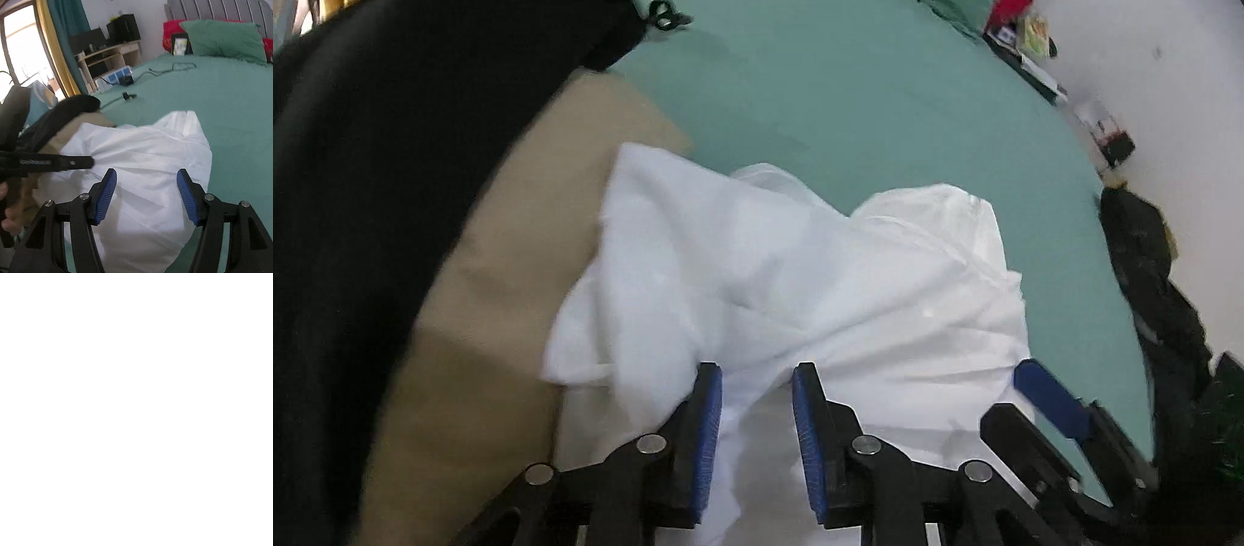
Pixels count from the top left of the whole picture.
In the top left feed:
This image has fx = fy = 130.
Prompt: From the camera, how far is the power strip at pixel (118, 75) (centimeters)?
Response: 55.7 cm or so.

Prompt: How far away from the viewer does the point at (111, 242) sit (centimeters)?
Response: About 8.4 cm from the camera.

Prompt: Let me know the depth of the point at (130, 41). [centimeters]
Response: Around 133.1 cm.

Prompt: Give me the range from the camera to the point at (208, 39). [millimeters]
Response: 645 mm.

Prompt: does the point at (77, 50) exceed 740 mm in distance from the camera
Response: Yes

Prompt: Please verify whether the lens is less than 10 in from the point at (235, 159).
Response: Yes

